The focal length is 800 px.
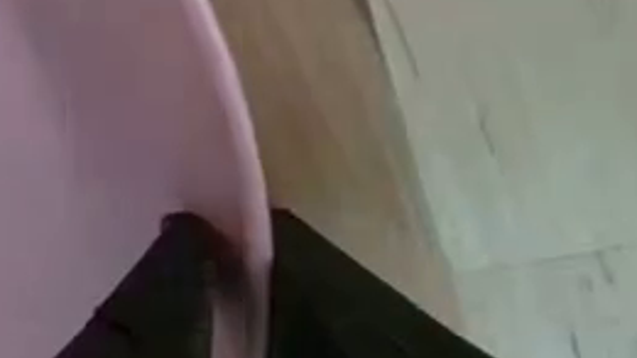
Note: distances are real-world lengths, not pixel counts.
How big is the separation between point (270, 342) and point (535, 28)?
0.05 meters

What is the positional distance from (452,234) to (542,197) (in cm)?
1.3

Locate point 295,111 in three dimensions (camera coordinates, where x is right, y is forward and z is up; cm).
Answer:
(-0.4, 11.1, 0.9)

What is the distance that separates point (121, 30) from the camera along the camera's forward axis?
0.10m

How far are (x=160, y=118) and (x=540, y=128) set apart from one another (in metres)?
0.05

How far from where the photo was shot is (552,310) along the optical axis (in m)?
0.12

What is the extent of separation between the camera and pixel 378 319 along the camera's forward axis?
77 mm

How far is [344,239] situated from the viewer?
0.389ft

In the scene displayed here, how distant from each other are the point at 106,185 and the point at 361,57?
0.127ft

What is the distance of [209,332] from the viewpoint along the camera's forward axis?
7.7 cm

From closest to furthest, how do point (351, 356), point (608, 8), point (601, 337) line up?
1. point (351, 356)
2. point (608, 8)
3. point (601, 337)

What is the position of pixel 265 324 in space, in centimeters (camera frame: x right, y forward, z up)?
(-0.7, 9.5, -1.7)

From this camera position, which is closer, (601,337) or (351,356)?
(351,356)

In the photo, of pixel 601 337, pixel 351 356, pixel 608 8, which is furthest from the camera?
pixel 601 337

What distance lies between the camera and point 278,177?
0.378 ft

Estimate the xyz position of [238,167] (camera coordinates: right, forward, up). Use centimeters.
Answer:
(-1.0, 10.2, 0.1)

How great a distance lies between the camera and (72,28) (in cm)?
10.1

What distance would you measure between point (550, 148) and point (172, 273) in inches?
2.10

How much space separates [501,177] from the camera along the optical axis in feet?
0.37

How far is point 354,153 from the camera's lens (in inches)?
4.43

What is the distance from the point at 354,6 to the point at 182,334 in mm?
51
